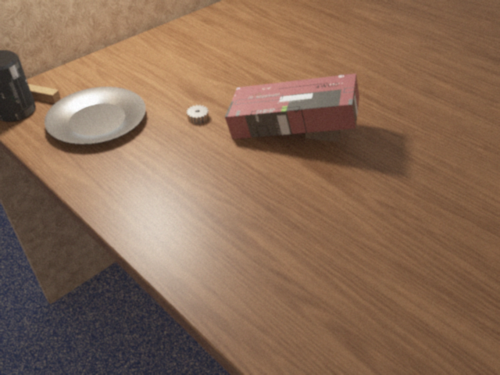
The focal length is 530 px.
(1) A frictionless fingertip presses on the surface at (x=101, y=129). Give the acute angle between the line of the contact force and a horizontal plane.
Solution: 89°
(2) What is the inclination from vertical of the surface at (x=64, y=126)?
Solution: 68°
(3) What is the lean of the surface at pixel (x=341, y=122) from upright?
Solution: 0°
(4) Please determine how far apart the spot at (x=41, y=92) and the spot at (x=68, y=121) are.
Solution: 10.0 cm
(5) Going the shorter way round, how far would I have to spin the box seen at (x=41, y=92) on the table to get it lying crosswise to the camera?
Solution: 20°
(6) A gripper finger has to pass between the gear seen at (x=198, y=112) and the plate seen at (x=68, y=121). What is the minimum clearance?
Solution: 7.5 cm
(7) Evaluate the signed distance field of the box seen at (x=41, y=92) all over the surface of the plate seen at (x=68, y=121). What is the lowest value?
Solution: 2.1 cm
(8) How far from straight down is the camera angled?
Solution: 47°
